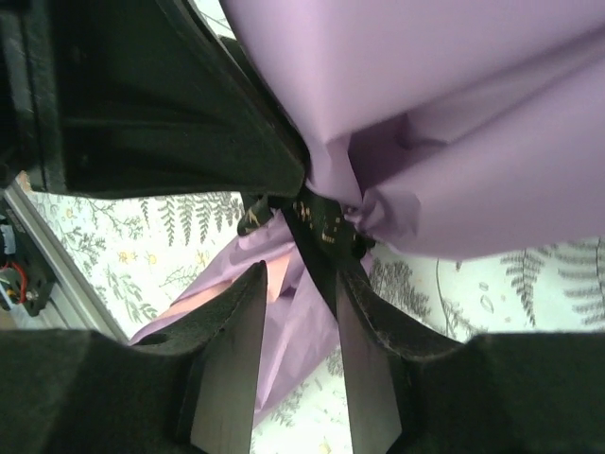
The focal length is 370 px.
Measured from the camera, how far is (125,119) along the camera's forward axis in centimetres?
10.5

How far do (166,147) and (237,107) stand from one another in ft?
0.09

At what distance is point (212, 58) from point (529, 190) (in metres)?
0.11

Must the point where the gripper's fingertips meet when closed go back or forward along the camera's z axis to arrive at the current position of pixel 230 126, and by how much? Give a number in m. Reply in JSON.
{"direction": "back", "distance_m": 0.027}

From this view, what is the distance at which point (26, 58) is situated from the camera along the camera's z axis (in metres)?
0.09

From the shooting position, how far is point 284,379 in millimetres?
192

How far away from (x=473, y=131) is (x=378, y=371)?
0.10 metres

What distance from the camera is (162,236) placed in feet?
1.03

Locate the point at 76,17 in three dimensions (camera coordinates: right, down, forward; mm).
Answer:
(-58, -53, 93)

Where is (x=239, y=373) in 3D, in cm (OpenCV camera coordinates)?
(-1.6, 3.5, 8.9)

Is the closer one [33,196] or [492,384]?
[492,384]

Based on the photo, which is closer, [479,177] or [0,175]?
[0,175]

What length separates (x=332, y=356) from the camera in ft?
0.79

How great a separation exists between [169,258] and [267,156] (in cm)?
21.4

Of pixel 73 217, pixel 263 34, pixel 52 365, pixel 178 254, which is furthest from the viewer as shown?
pixel 73 217

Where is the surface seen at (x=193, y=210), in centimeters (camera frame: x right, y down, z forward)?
(-8.8, -1.2, 29.3)

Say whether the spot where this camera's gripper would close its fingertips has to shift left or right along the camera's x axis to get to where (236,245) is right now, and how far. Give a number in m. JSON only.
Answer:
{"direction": "left", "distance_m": 0.037}

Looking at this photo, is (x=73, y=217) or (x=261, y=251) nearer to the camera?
(x=261, y=251)

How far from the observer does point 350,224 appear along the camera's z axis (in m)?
0.17

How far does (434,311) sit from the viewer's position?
8.08 inches

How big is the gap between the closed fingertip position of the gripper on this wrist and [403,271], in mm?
86

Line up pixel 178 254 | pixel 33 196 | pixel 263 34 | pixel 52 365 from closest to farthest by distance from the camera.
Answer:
pixel 52 365
pixel 263 34
pixel 178 254
pixel 33 196

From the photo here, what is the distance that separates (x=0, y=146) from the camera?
0.09 m

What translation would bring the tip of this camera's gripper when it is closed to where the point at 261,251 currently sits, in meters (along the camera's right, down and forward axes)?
(-0.022, -0.005, 0.054)

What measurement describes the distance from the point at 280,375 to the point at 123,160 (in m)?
0.13

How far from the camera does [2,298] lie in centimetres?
48.5
